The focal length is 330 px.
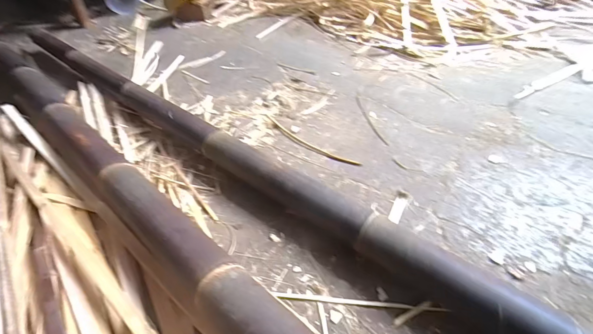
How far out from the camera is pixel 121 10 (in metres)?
1.992

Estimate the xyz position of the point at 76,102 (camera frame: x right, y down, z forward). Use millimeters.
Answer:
(-786, -229, 1174)

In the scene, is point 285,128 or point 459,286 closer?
point 459,286

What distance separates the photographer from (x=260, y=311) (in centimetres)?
47.1

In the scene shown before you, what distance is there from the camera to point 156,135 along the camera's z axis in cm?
105.2

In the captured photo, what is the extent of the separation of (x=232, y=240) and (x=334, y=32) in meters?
1.181

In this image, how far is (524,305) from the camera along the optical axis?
0.506 m

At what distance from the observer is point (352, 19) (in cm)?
156.2

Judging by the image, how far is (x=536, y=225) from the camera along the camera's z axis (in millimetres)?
725

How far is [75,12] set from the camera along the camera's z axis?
183.0 cm

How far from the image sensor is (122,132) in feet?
3.492

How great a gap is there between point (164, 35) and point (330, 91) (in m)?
0.990

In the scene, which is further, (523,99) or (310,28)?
(310,28)

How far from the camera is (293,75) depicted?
1.301 m

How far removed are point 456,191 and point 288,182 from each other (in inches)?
16.50

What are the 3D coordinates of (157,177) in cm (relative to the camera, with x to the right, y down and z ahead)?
(-38.0, 2.8, 89.6)

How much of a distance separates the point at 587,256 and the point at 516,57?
857mm

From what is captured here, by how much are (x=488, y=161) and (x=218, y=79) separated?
100.7 cm

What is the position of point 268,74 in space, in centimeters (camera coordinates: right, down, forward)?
(-11.2, -37.4, 132.5)

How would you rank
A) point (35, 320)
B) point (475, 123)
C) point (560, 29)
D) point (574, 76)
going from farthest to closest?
point (560, 29), point (574, 76), point (475, 123), point (35, 320)

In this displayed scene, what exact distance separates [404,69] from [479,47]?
33.5cm

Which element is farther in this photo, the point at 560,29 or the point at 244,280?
the point at 560,29

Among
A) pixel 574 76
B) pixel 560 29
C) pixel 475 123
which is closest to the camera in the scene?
pixel 475 123
